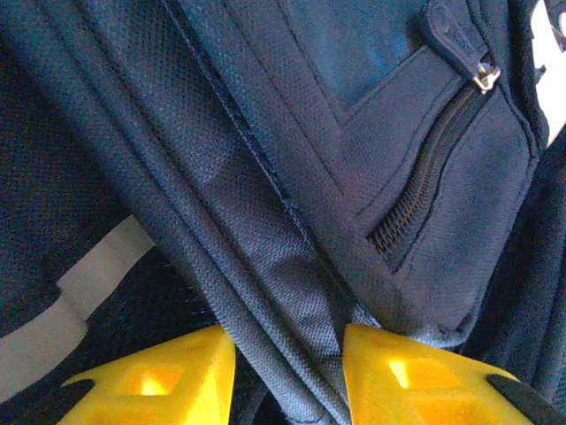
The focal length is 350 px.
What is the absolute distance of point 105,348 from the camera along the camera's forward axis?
79 mm

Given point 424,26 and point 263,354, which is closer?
point 263,354

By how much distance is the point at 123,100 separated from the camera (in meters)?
0.066

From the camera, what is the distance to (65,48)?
0.207ft

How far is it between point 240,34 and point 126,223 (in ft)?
0.171

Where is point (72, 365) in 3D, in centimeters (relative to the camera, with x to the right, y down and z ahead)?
(-4.6, 3.3, 7.5)

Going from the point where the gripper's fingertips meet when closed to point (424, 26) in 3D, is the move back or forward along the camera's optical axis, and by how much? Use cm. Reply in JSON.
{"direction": "forward", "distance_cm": 4.1}

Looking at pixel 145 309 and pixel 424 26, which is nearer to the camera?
pixel 145 309

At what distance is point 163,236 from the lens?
0.246 ft

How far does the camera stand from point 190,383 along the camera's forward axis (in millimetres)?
63

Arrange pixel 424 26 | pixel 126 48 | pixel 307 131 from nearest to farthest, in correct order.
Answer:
pixel 126 48 → pixel 307 131 → pixel 424 26

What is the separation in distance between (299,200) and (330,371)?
44 millimetres

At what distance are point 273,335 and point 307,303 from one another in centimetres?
1.1

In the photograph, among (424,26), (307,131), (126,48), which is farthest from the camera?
(424,26)

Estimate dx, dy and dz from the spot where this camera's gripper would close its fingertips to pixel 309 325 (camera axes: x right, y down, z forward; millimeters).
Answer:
(5, -8, -10)

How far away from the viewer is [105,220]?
8.4 cm

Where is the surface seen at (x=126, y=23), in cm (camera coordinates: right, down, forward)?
(-2.8, -3.4, 6.2)

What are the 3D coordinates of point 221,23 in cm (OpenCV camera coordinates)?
(-1.2, -3.6, 6.5)

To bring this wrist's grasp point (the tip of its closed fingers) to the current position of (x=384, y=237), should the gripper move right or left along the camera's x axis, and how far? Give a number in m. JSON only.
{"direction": "right", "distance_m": 0.028}

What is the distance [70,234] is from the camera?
7.8 centimetres

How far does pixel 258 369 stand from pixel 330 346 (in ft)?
0.060

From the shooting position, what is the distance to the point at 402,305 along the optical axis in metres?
0.089

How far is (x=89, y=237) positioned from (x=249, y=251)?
0.038 metres

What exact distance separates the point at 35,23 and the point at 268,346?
79 millimetres

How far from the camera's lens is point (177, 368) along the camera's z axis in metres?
0.070

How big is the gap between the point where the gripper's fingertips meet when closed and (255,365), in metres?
0.014
